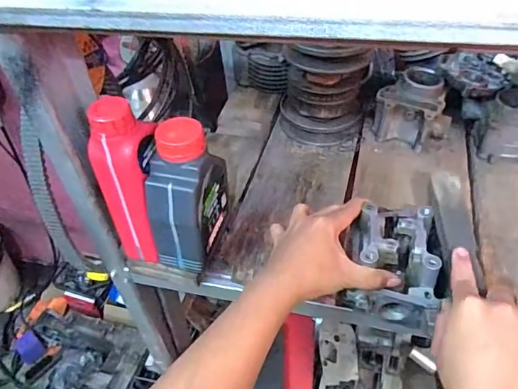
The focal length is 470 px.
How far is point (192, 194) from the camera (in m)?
0.542
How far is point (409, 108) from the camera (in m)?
0.732
